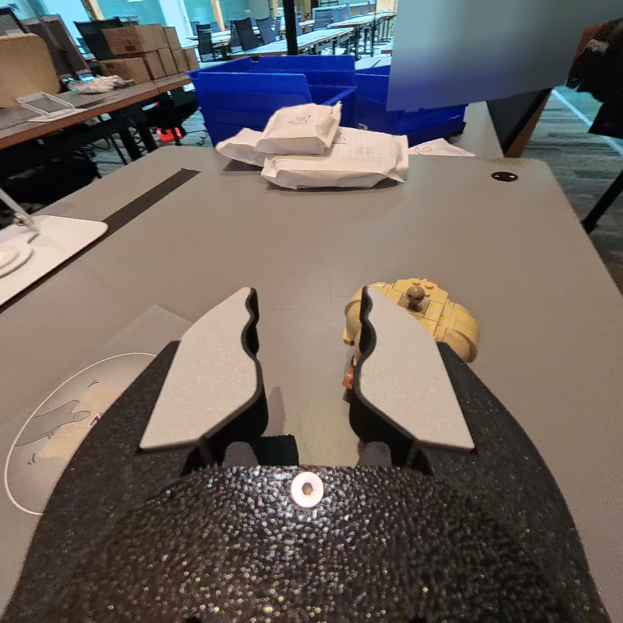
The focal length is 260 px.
> Would you say pixel (390, 159) sits under 90 centimetres away from the camera?
A: No B: Yes
B: Yes
> Looking at this photo, what's the depth of pixel (30, 47)?
A: 31 centimetres B: 16 centimetres C: 119 centimetres D: 61 centimetres
C: 119 centimetres
> How far is pixel (112, 375) from me, looking through this camera?
A: 62 centimetres B: 36 centimetres C: 106 centimetres D: 21 centimetres
D: 21 centimetres
> I'm trying to figure out if pixel (522, 411) or pixel (308, 303) is closer to the camera. Which?
A: pixel (522, 411) B: pixel (308, 303)
A: pixel (522, 411)
> Distance between pixel (280, 82) and pixel (522, 411) please
A: 59 centimetres B: 166 centimetres C: 279 centimetres D: 98 centimetres
A: 59 centimetres
> Estimate, in the real 3D scene, the distance from pixel (30, 47) to pixel (308, 303).
A: 365 centimetres B: 199 centimetres C: 1227 centimetres D: 669 centimetres
B: 199 centimetres
> how far apart pixel (390, 159) and pixel (112, 375)
A: 335 centimetres B: 86 centimetres C: 169 centimetres D: 43 centimetres
D: 43 centimetres
> Depth comparison between pixel (485, 400) and pixel (280, 82): which is farther?
A: pixel (280, 82) B: pixel (485, 400)
A: pixel (280, 82)
